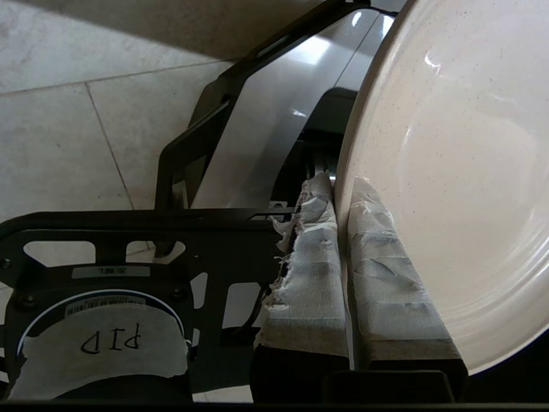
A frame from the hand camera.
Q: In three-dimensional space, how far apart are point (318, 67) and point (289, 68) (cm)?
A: The segment joining point (318, 67) and point (289, 68) has a length of 3.3 centimetres.
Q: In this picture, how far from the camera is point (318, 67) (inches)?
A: The depth of point (318, 67) is 16.5 inches.
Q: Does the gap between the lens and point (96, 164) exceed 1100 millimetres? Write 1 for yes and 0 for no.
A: 0
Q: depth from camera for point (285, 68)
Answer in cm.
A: The depth of point (285, 68) is 41.7 centimetres.
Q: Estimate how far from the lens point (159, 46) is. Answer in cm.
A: Point (159, 46) lies at roughly 59.2 centimetres from the camera.
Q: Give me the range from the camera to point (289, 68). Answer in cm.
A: The z-distance from the camera to point (289, 68) is 41.6 centimetres.
